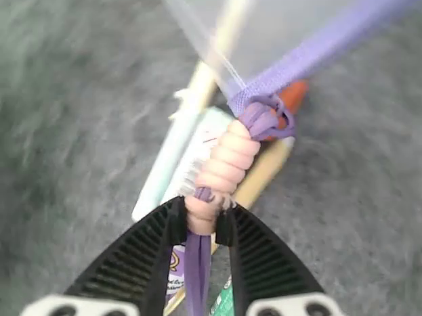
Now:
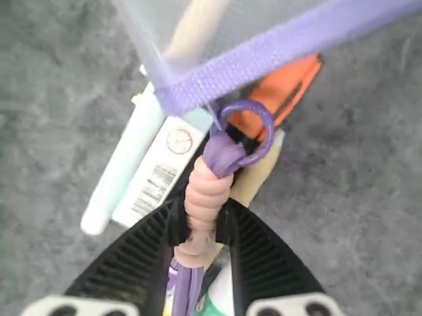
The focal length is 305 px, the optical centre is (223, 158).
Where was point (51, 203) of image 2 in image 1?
[106, 200]
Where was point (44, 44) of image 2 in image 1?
[110, 81]
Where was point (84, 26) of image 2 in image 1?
[139, 69]
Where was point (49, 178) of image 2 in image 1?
[107, 180]
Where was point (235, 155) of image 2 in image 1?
moved
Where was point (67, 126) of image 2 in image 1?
[123, 139]
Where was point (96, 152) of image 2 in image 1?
[143, 158]
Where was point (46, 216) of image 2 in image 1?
[102, 211]
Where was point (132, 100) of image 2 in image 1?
[171, 117]
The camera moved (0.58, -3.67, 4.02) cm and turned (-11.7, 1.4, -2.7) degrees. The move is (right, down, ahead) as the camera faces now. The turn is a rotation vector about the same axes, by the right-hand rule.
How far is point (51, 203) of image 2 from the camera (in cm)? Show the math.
Same point in image 1: (106, 200)
Lens distortion: small
With the camera's turn undone = (106, 200) rotated by (11.7, -1.4, 2.7) degrees = (98, 132)
Parallax in y = 132 - 203 = -71 px
Pixels from centre = 132 - 158 = -26 px
Depth = (focal length * move down - pixels from centre * move ahead) / parallax = (305 * (-3.67) - (-26) * 4.02) / (-71) = (-1119.35 - (-104.52)) / (-71) = -1014.83 / (-71) = 14.3 cm
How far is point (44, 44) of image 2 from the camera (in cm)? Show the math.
Same point in image 1: (110, 81)
Lens distortion: small
With the camera's turn undone = (110, 81) rotated by (11.7, -1.4, 2.7) degrees = (98, 3)
Parallax in x = 98 - 44 = 54 px
Pixels from centre = 98 - 223 = -125 px
Depth = (focal length * move right - pixels from centre * move ahead) / parallax = (305 * 0.58 - (-125) * 4.02) / 54 = (176.9 - (-502.5)) / 54 = 679.4 / 54 = 12.6 cm
